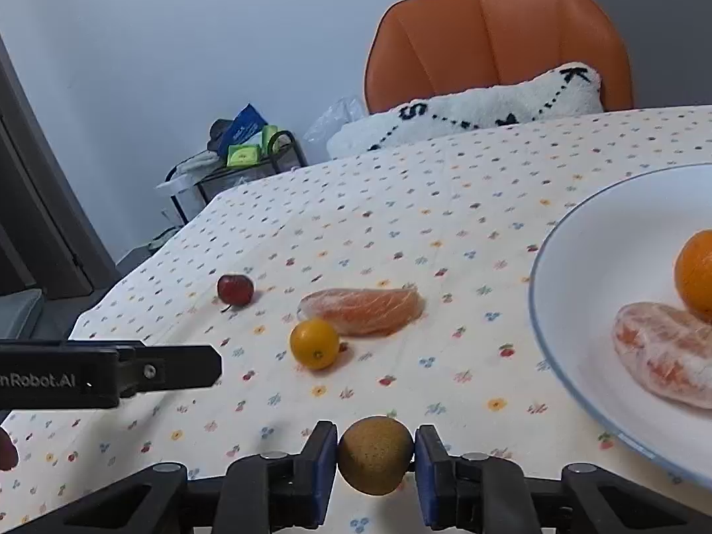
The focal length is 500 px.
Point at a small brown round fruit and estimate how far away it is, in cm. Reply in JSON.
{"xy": [375, 454], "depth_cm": 12.4}
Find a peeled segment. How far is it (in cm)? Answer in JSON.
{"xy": [709, 366], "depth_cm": 14.3}
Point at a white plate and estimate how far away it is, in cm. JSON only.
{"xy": [583, 223], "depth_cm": 22.2}
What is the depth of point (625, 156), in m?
0.348
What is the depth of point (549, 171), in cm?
35.8
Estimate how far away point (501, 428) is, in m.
0.189
